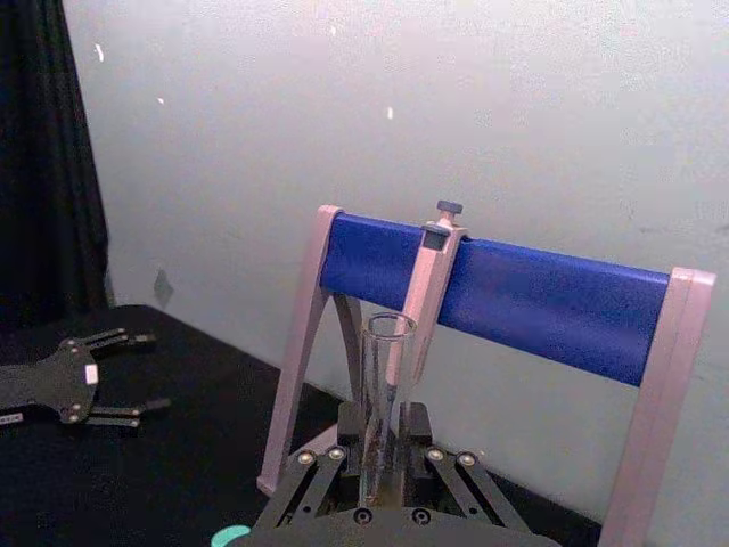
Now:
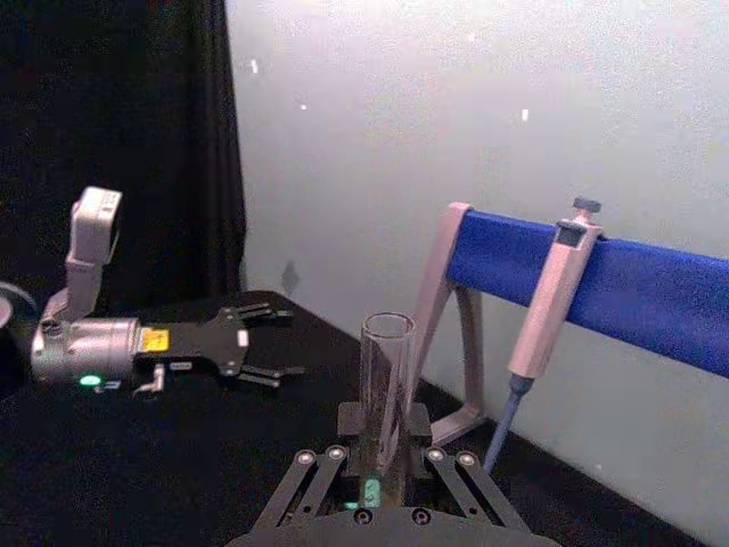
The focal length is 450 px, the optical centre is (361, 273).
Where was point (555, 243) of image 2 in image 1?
[421, 246]
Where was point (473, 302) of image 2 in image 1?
[351, 308]
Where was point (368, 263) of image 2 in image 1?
[245, 270]
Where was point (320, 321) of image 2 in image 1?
[198, 335]
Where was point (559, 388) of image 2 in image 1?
[441, 383]
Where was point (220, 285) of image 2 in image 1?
[81, 302]
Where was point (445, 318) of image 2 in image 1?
[325, 325]
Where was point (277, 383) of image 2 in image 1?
[136, 422]
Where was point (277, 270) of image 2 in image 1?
[147, 281]
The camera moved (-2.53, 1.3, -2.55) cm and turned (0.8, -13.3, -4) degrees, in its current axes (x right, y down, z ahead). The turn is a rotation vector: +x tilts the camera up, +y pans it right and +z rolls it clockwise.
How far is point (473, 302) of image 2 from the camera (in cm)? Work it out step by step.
In image 1: (351, 308)
Lens distortion: small
With the camera's turn undone = (351, 308) rotated by (-0.8, 13.3, 4) degrees = (454, 318)
Shift in x = 454 - 473 = -19 px
Pixels from centre = 454 - 361 = 93 px
Depth = (focal length × move right - pixels from centre × move ahead) / shift = (450 × (-2.53) - 93 × (-2.55)) / (-19) = (-1138.5 - (-237.15)) / (-19) = -901.35 / (-19) = 47.4 cm
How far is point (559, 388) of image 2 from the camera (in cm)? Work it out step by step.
In image 1: (441, 383)
Lens distortion: small
With the camera's turn undone = (441, 383) rotated by (-0.8, 13.3, 4) degrees = (547, 407)
Shift in y = 407 - 388 = 19 px
Pixels from centre = 407 - 273 = 134 px
Depth = (focal length × move down - pixels from centre × move ahead) / shift = (450 × 1.3 - 134 × (-2.55)) / 19 = (585 - (-341.7)) / 19 = 926.7 / 19 = 48.8 cm
